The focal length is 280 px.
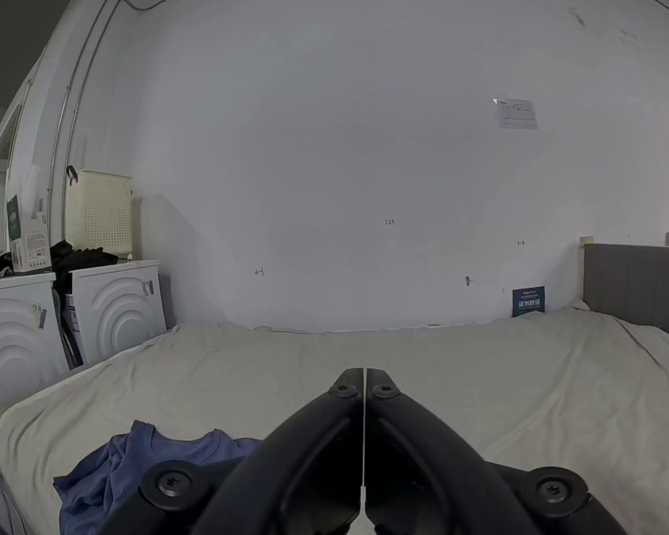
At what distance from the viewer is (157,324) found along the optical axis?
130.1 centimetres

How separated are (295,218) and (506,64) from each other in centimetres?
134.7

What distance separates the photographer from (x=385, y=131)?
44.89 inches

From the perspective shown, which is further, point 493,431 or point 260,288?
point 260,288

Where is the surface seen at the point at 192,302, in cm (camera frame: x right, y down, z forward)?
(-81.0, 20.3, 145.2)

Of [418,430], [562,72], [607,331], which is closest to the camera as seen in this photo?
[418,430]

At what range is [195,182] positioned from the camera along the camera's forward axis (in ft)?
4.520

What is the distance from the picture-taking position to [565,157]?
0.957 m

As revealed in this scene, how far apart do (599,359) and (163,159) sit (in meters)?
2.193

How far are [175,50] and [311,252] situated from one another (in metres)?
1.786

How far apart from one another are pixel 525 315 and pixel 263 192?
1.343 meters

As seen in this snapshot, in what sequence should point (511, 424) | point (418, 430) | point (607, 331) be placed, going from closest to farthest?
1. point (418, 430)
2. point (511, 424)
3. point (607, 331)

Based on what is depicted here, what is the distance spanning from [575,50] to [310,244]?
6.286ft

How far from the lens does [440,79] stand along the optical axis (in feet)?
3.451

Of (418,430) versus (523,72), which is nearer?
(418,430)

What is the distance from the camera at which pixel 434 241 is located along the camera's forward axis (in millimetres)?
1147

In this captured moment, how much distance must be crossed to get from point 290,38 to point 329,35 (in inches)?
8.95

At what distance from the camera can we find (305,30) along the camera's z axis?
115.6 centimetres

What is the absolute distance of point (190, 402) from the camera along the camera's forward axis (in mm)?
597

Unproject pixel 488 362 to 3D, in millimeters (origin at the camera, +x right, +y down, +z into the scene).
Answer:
(435, 285, 688)

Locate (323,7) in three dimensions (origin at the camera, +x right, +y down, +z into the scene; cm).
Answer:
(-12.1, -147.5, 111.8)

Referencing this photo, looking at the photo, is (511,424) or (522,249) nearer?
(511,424)

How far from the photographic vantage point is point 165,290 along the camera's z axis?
4.909 ft
